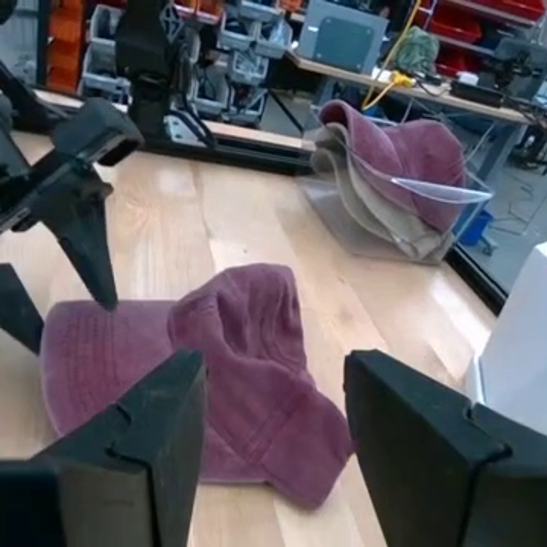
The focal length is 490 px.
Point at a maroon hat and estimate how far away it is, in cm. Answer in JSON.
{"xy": [409, 151], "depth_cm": 55.3}
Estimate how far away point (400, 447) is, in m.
0.078
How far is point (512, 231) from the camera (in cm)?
335.7
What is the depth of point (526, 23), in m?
4.447
